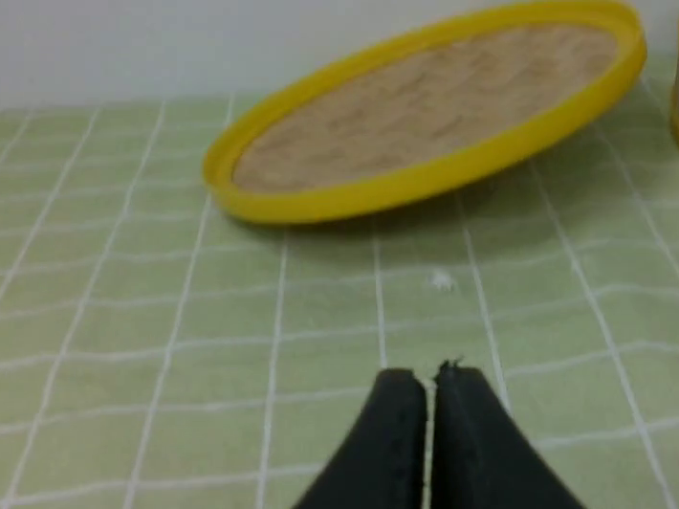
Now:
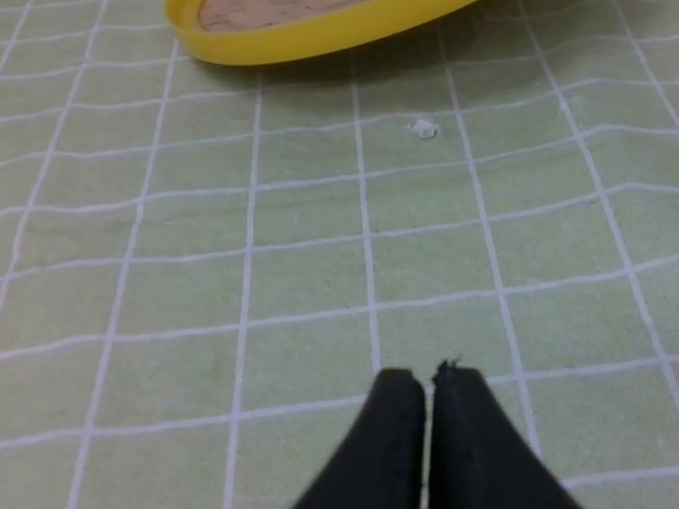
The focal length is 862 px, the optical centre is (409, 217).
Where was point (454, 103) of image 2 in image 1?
[471, 260]
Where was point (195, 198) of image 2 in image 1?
[221, 347]
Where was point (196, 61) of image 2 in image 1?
[228, 216]
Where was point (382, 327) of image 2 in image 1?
hidden
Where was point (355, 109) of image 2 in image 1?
[376, 263]
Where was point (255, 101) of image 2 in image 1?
[281, 254]
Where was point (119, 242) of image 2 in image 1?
[146, 389]
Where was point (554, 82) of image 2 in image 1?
[566, 242]
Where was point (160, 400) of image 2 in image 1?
out of view
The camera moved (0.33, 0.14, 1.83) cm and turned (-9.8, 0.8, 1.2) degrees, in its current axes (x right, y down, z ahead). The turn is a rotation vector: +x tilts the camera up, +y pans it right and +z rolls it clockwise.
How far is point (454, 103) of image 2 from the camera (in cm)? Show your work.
Match in image 1: (471, 260)
Lens distortion: small
With the camera's turn undone = (471, 260) rotated by (9.8, -0.8, -1.2) degrees = (459, 111)
Parallax in y = 111 - 103 = 8 px, too small to triangulate
Depth ~ 40.9 cm
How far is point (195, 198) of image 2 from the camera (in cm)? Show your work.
Match in image 1: (221, 347)
Lens distortion: small
With the camera's turn undone = (221, 347) rotated by (9.8, -0.8, -1.2) degrees = (212, 203)
Parallax in x = 212 - 195 = 17 px
Pixels from centre = 212 - 409 = -197 px
Depth = (focal length * move right - pixels from centre * move ahead) / parallax = (862 * 0.33 - (-197) * 1.83) / 17 = (284.46 - (-360.51)) / 17 = 644.97 / 17 = 37.9 cm
